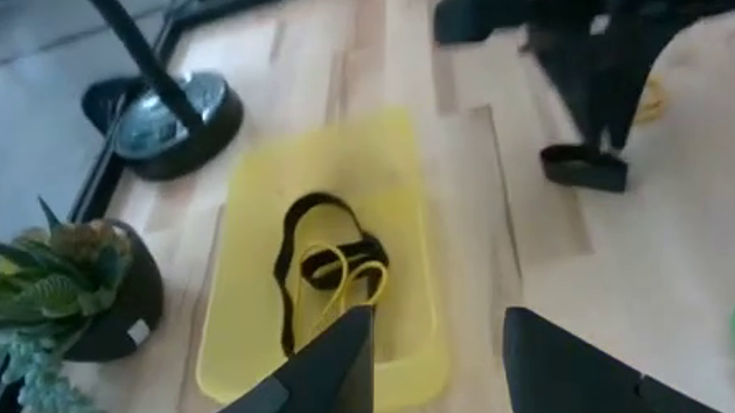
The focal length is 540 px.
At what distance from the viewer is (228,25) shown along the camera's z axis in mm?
666

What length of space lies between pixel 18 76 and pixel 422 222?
11.421 ft

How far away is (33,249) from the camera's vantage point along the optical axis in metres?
0.31

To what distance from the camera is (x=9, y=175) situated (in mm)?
2440

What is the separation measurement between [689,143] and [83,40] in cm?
348.8

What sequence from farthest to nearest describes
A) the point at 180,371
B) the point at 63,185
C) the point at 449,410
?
the point at 63,185, the point at 180,371, the point at 449,410

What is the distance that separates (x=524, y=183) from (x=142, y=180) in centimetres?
35.5

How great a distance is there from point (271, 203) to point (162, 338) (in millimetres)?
124

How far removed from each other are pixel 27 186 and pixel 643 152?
257.2 centimetres

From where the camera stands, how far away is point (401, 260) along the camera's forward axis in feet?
1.16

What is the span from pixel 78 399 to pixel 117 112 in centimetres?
33.6

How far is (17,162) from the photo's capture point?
2.50 metres

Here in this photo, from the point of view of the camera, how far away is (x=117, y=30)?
0.49 m

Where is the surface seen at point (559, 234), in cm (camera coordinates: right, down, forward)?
(12.0, 1.8, 32.6)

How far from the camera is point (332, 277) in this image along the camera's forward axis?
1.126 feet

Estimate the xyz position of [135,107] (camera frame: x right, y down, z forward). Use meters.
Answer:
(-0.229, -0.098, 0.546)

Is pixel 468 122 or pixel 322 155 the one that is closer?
pixel 322 155

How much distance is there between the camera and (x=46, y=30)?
3.43m

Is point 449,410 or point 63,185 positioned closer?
point 449,410

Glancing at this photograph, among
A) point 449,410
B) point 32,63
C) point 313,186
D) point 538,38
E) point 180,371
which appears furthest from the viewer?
point 32,63

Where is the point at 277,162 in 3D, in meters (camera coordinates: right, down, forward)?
(-0.064, -0.032, 0.390)

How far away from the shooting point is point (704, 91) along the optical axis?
0.36 metres

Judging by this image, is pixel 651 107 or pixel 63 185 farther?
pixel 63 185
